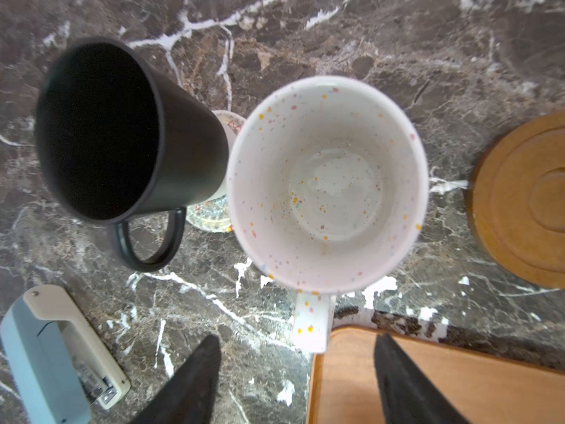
Question: The cup @ (327, 168) width, in centimetres?
Answer: ~8.9 centimetres.

Question: How much distance lies between the wooden coaster @ (553, 195) and the cup @ (327, 168), point to point, in centimetres?
Answer: ~15.3 centimetres.

